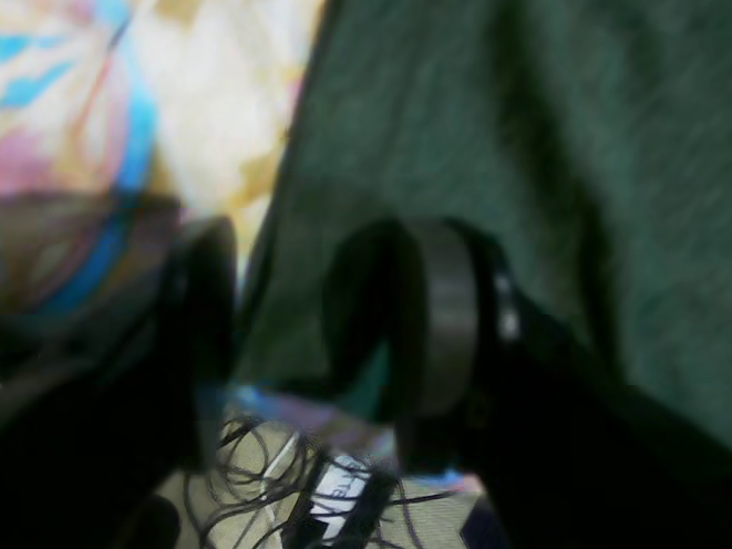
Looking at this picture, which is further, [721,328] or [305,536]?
[305,536]

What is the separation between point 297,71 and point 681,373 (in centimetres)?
10.7

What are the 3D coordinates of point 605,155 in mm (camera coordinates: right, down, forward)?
(49, -24, 127)

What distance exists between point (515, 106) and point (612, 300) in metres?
0.05

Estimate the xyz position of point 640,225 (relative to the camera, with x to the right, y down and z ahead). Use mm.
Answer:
(58, -10, 132)

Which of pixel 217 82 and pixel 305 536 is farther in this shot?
pixel 305 536

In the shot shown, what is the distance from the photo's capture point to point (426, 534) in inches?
38.94

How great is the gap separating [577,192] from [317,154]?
2.13 inches

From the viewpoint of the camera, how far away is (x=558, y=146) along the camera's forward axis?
12.4 centimetres

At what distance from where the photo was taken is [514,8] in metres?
0.12

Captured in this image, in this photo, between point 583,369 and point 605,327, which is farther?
point 605,327

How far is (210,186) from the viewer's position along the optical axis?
11.3cm

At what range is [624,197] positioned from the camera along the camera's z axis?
129 mm

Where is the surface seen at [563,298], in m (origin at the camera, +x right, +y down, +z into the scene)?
(0.042, 0.005, 0.131)

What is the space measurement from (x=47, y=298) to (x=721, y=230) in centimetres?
14.2

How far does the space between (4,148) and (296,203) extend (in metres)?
0.05

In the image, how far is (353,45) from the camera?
4.46 inches

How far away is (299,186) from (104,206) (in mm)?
36

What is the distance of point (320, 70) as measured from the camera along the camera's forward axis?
0.371 ft

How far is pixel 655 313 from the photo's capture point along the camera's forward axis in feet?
0.44

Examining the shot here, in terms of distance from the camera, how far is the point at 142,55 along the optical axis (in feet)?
0.35

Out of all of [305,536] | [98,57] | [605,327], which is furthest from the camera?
[305,536]

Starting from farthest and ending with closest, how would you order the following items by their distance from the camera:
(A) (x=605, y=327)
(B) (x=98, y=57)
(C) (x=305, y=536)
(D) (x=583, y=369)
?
(C) (x=305, y=536) > (A) (x=605, y=327) > (B) (x=98, y=57) > (D) (x=583, y=369)
